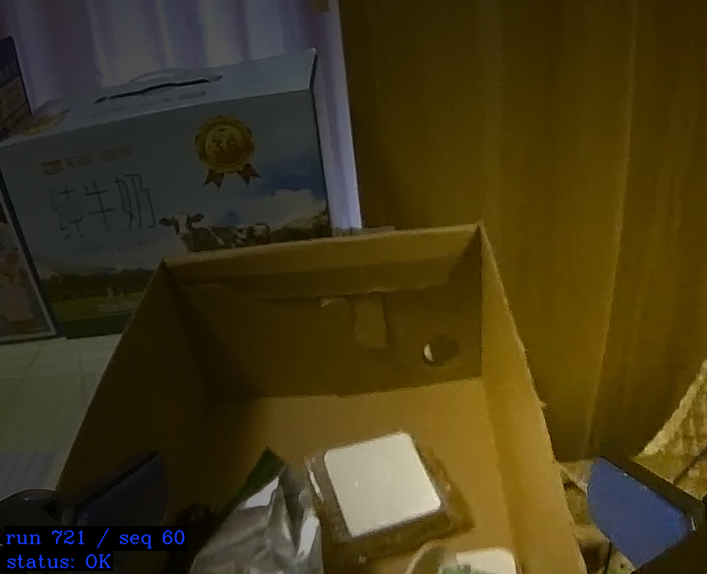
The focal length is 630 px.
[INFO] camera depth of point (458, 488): 37.9 cm
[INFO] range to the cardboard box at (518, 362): 29.1 cm
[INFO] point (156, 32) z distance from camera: 128.5 cm
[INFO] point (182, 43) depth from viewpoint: 130.5 cm
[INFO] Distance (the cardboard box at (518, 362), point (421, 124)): 37.5 cm
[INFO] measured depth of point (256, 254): 39.7 cm
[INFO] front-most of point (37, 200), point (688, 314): point (37, 200)
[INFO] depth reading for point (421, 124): 61.2 cm
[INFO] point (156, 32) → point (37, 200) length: 94.9 cm
